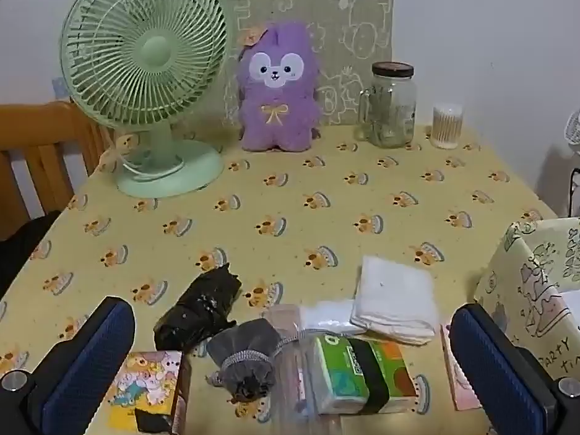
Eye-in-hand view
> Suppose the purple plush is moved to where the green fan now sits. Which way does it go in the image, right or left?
Left.
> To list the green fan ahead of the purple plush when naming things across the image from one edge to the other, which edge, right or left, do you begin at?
Left.
